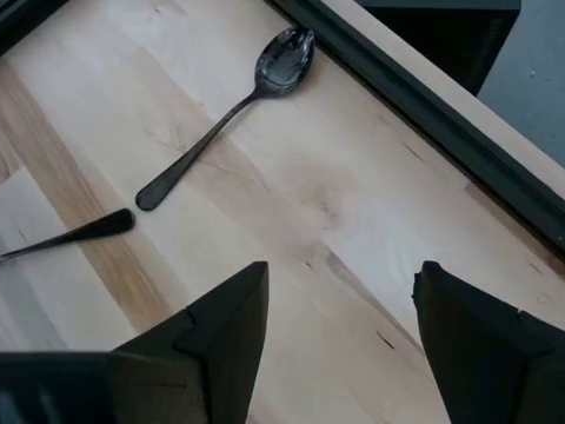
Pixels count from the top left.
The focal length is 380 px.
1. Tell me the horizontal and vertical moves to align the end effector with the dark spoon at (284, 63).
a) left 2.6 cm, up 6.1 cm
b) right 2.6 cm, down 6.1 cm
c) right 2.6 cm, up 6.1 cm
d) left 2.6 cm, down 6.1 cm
a
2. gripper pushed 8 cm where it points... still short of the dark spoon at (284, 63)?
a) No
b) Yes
b
